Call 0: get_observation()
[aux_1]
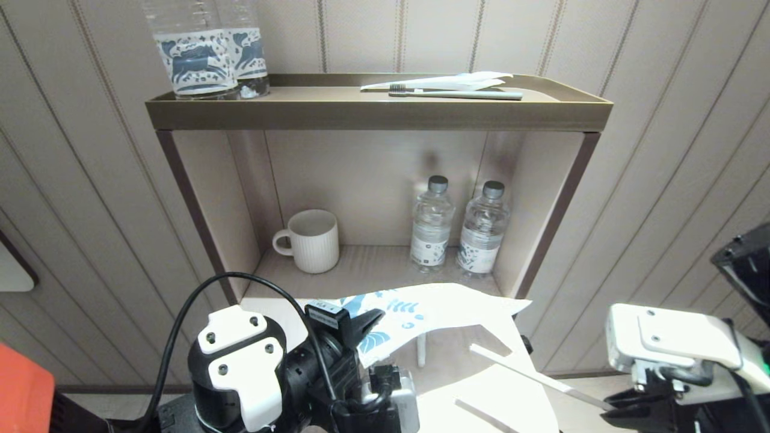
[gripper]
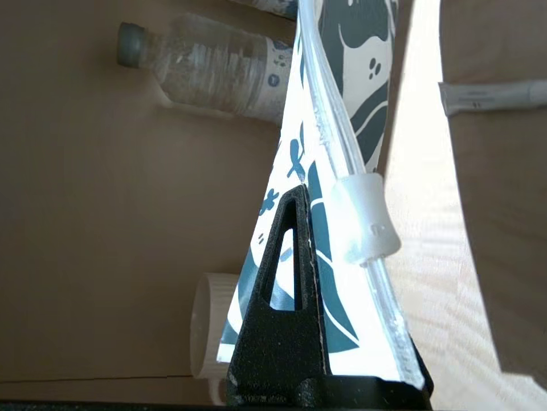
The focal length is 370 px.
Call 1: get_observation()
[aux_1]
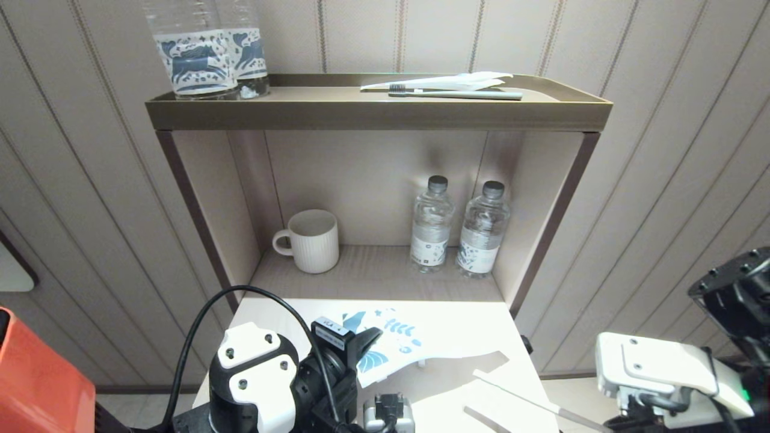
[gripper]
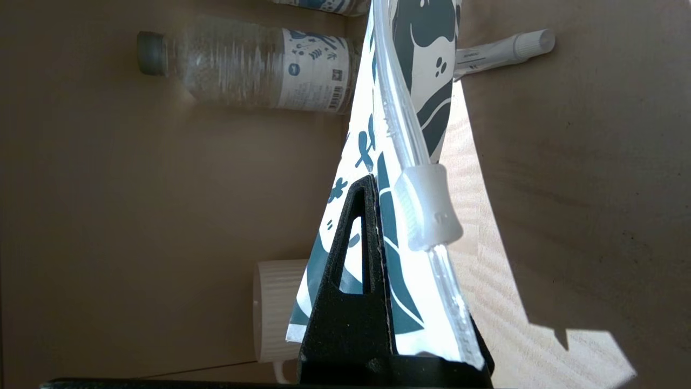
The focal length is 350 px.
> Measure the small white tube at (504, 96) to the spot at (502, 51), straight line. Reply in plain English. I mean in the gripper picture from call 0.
A string stretched from the small white tube at (504, 96) to the spot at (502, 51) would measure 1.3 inches.
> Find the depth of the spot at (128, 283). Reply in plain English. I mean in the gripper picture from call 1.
The camera depth at the spot at (128, 283) is 13.6 inches.
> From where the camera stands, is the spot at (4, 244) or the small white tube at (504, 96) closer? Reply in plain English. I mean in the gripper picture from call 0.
Measured from the camera, the closer of the spot at (4, 244) and the small white tube at (504, 96) is the small white tube at (504, 96).
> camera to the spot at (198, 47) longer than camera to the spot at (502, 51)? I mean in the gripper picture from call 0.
yep
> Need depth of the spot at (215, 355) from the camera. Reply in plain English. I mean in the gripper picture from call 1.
Looking through the camera, the spot at (215, 355) is about 14.7 inches away.
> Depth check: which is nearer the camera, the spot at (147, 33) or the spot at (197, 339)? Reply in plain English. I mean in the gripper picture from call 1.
From the camera's viewpoint, the closer of the spot at (147, 33) and the spot at (197, 339) is the spot at (147, 33).
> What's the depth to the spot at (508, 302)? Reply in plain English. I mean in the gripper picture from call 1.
Measured from the camera, the spot at (508, 302) is 6.4 inches away.
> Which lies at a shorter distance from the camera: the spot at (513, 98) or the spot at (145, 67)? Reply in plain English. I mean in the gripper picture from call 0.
Of the spot at (513, 98) and the spot at (145, 67), the lower depth value goes to the spot at (513, 98).
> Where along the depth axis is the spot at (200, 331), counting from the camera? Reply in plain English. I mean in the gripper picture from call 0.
The camera sees the spot at (200, 331) at a depth of 14.2 inches.
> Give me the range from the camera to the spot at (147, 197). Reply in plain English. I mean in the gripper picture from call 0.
From the lens, the spot at (147, 197) is about 14.4 inches away.
